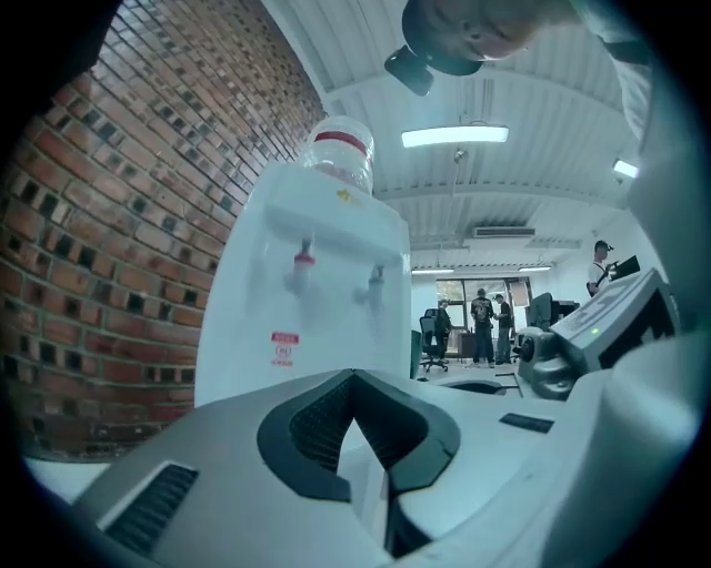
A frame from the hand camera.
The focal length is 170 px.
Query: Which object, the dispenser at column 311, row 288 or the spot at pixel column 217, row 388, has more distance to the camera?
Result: The dispenser at column 311, row 288
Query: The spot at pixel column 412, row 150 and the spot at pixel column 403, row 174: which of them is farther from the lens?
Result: The spot at pixel column 403, row 174
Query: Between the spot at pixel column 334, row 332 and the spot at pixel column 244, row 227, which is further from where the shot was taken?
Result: The spot at pixel column 334, row 332
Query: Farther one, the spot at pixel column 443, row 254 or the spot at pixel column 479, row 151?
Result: The spot at pixel column 443, row 254
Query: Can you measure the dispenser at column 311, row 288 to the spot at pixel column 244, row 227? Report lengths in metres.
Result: About 0.115 m
